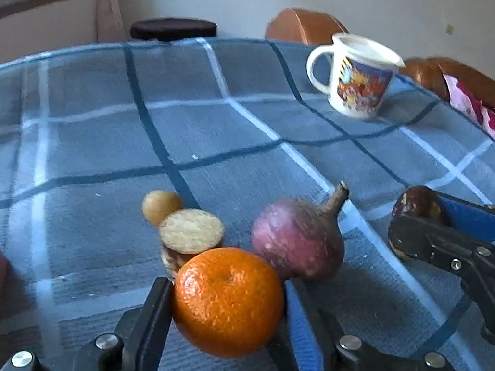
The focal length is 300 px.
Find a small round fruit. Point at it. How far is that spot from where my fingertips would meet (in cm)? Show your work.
Where the fingertips would meet: at (224, 285), depth: about 13.1 cm
Small round fruit: at (229, 294), depth: about 10.5 cm
Forward = object depth - fingertip depth = 10.5 - 13.1 = -2.6 cm
Right of the fingertips: about 0.2 cm
Down from the fingertips: about -0.3 cm
Total distance = sqrt(forward^2 + right^2 + down^2) = sqrt((-2.6)^2 + 0.2^2 + (-0.3)^2) = 2.6 cm
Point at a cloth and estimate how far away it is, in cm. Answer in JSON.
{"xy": [58, 142], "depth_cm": 23.1}
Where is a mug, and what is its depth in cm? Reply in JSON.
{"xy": [365, 66], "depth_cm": 30.1}
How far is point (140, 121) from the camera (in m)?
0.276
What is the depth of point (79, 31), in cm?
165.5
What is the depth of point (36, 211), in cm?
17.4
